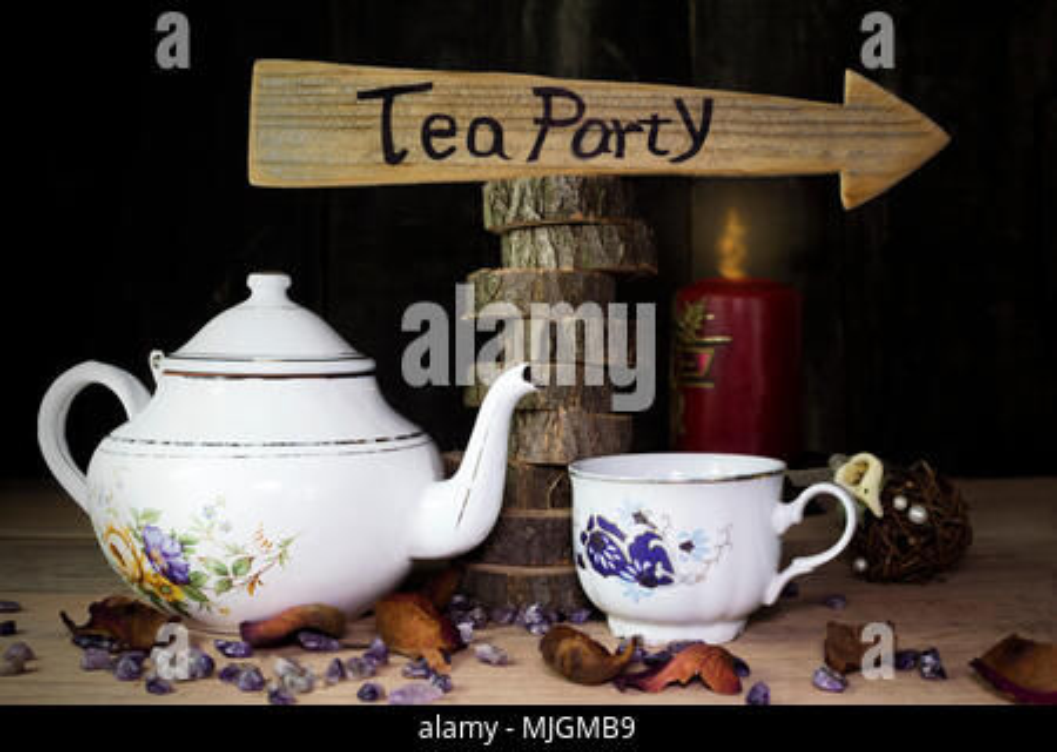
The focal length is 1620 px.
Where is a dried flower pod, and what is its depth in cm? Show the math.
Pixel: (687, 670)
Edges: (618, 677), (734, 666)
Apparent size = sqrt((734 - 618)**2 + (677 - 666)**2) = 117 px
Physical size ~ 4.7 cm
Depth = focal length * physical size / apparent size = 1620 * 4.7 / 117 = 65.1 cm
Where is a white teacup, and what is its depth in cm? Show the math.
Pixel: (687, 541)
Edges: (574, 546), (853, 532)
Apparent size = sqrt((853 - 574)**2 + (546 - 532)**2) = 279 px
Physical size ~ 12.1 cm
Depth = focal length * physical size / apparent size = 1620 * 12.1 / 279 = 70.3 cm
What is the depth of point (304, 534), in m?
0.700
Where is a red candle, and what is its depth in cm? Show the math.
Pixel: (738, 367)
Edges: (736, 280), (741, 452)
Apparent size = sqrt((741 - 736)**2 + (452 - 280)**2) = 172 px
Physical size ~ 9.8 cm
Depth = focal length * physical size / apparent size = 1620 * 9.8 / 172 = 92.3 cm
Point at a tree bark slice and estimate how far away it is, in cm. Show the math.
Pixel: (583, 247)
Edges: (501, 245), (656, 250)
Apparent size = sqrt((656 - 501)**2 + (250 - 245)**2) = 155 px
Physical size ~ 7.4 cm
Depth = focal length * physical size / apparent size = 1620 * 7.4 / 155 = 77.3 cm
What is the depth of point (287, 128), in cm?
78.9
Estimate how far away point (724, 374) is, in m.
0.930
